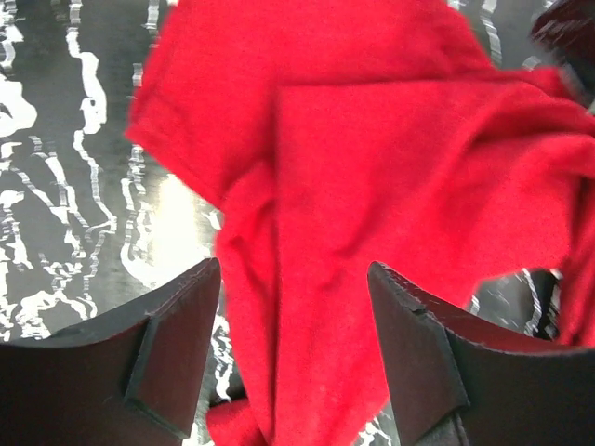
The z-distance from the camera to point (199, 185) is 0.259 meters.
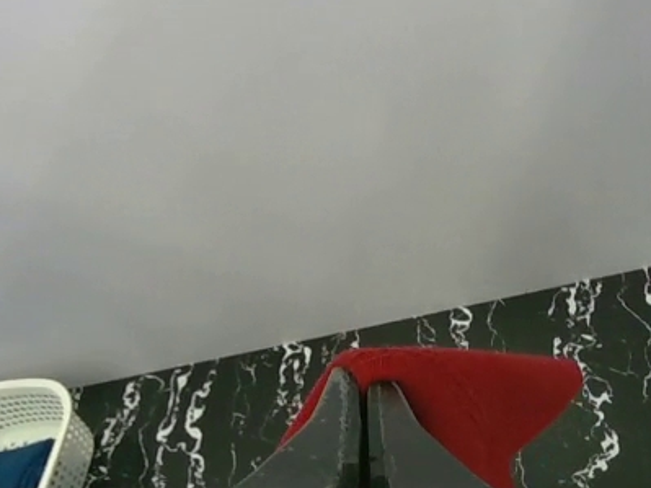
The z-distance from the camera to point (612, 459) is 0.579 meters.
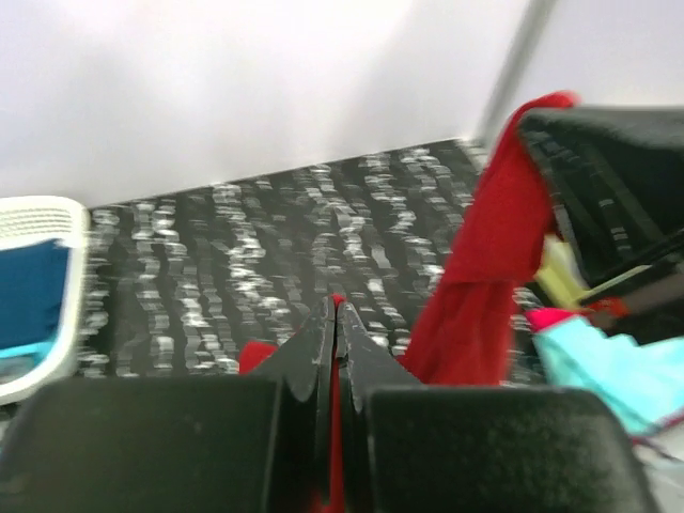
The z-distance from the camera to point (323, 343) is 0.102 meters.
